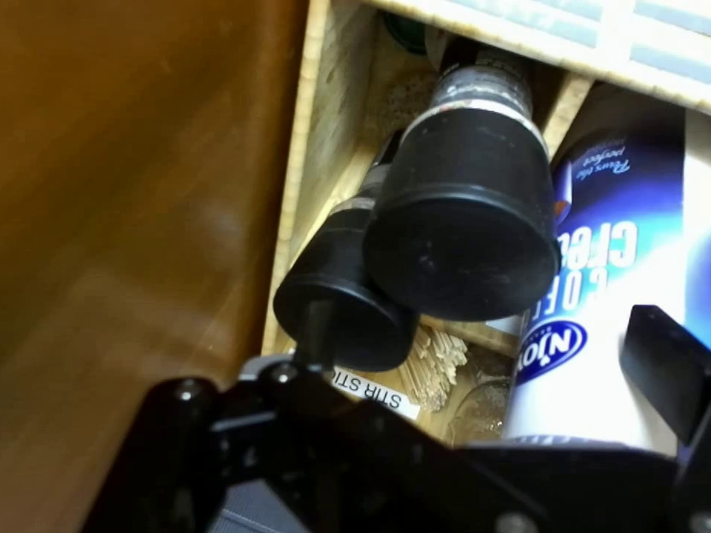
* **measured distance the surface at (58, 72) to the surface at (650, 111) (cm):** 20
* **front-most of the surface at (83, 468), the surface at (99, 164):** surface at (99, 164)
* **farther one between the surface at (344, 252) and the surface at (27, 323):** surface at (344, 252)
